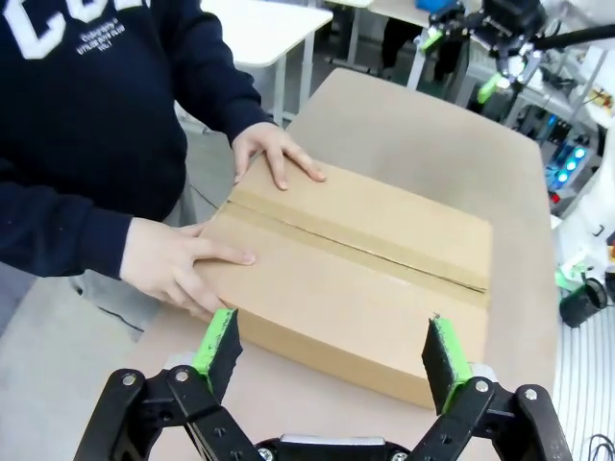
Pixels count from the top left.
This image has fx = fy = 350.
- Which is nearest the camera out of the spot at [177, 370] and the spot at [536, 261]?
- the spot at [177, 370]
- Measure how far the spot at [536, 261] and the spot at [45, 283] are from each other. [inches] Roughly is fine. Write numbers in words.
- seventy-two inches
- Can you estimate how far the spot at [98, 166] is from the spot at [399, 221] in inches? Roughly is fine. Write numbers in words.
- sixteen inches
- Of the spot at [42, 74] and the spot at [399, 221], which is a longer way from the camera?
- the spot at [399, 221]
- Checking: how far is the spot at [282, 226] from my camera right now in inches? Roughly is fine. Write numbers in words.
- sixteen inches
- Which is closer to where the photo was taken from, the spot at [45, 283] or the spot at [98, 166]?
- the spot at [98, 166]
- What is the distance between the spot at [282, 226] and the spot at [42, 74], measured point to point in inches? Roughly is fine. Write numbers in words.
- thirteen inches
